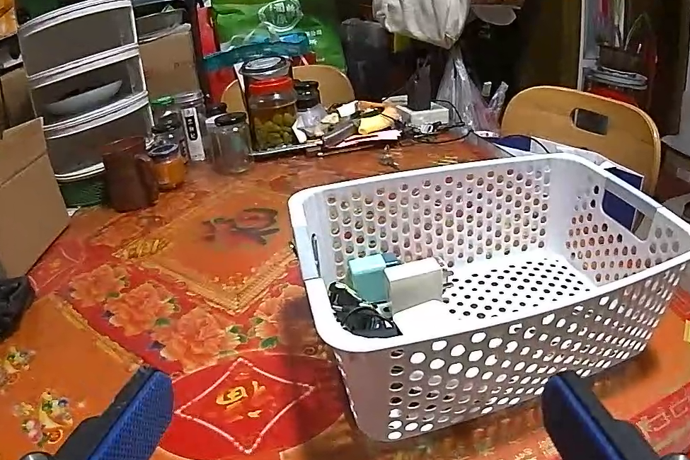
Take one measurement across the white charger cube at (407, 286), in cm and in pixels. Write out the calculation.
Real size ~ 5.3 cm
Edges: (388, 292), (443, 277)
Size in pixels = sqrt((443 - 388)**2 + (292 - 277)**2) = 57 px
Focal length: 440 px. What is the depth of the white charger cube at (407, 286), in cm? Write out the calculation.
Depth = focal length * real size / size in pixels = 440 * 5.3 / 57 = 40.9 cm
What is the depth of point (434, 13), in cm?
97.0
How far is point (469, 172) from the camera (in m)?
0.423
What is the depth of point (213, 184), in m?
0.765
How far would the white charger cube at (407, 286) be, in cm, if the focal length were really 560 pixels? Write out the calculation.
Depth = focal length * real size / size in pixels = 560 * 5.3 / 57 = 52.1 cm
